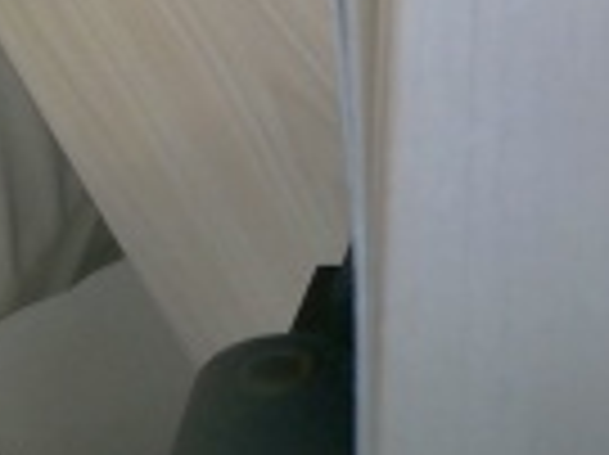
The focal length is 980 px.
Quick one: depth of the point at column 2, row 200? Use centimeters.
about 49 cm

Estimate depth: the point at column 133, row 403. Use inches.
about 16 in

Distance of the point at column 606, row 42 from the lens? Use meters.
about 0.06 m

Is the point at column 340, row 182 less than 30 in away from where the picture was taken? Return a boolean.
true

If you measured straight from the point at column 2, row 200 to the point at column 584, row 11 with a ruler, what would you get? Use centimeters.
about 45 cm

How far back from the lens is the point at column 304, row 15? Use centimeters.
about 34 cm

